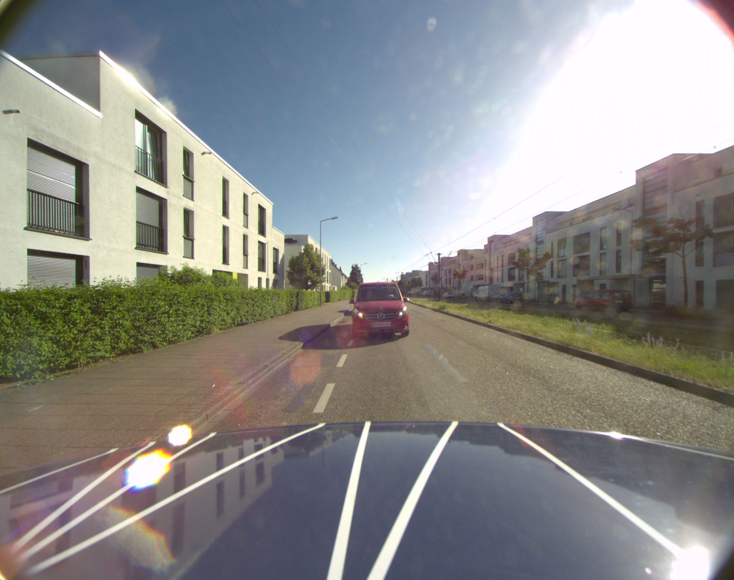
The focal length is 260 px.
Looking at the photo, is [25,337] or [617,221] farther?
[617,221]

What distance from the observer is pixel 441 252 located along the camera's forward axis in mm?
37921

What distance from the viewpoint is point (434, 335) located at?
8.86 metres

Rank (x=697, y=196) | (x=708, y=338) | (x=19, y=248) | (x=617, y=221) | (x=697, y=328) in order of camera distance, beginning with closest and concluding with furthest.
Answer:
(x=19, y=248) < (x=708, y=338) < (x=697, y=328) < (x=697, y=196) < (x=617, y=221)

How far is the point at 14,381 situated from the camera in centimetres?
393

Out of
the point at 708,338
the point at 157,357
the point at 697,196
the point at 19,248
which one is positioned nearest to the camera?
the point at 157,357

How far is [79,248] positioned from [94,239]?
0.57m

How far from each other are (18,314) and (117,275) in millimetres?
6183

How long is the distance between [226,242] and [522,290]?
4096 centimetres

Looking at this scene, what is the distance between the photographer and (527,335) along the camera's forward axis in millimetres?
7945

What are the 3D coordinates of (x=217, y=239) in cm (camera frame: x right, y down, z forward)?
(-855, -302, 1457)

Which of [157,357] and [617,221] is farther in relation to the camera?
[617,221]

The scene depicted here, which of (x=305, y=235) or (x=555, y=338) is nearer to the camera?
(x=555, y=338)

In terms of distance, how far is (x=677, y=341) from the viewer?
7784 millimetres

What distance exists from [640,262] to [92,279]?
38.4 metres

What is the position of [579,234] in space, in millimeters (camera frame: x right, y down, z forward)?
(26601, -7289, 32457)

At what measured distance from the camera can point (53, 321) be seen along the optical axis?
4.33 metres

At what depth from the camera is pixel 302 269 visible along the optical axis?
25128 millimetres

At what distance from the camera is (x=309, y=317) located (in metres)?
15.2

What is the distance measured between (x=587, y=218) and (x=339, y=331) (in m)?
39.0

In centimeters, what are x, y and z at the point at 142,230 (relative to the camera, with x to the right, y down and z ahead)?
(-885, -245, 1008)

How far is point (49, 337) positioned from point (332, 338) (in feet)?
21.5

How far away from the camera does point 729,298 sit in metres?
18.5
